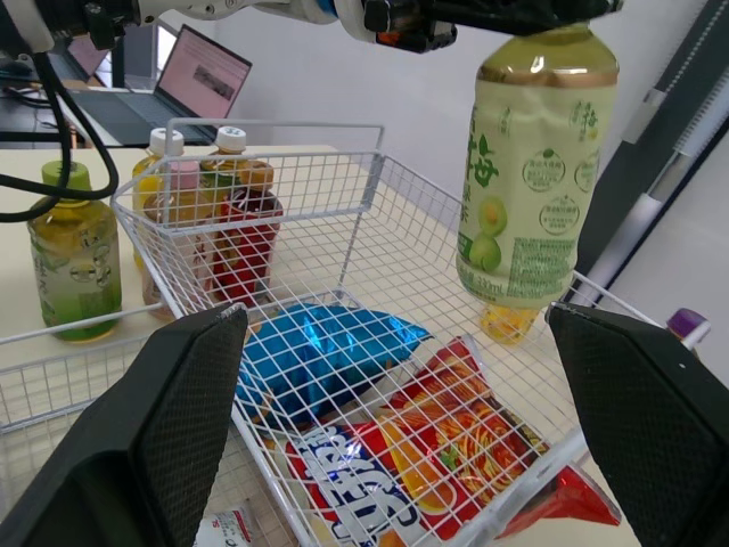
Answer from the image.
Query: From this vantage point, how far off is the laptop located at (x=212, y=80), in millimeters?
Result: 1127 millimeters, roughly.
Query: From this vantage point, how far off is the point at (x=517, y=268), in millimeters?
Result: 205 millimeters, roughly.
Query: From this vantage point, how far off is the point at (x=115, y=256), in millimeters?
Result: 366 millimeters, roughly.
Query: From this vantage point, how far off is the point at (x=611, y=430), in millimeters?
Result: 79 millimeters, roughly.
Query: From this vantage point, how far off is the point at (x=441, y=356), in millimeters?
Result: 345 millimeters, roughly.
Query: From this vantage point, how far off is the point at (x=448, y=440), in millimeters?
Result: 277 millimeters, roughly.
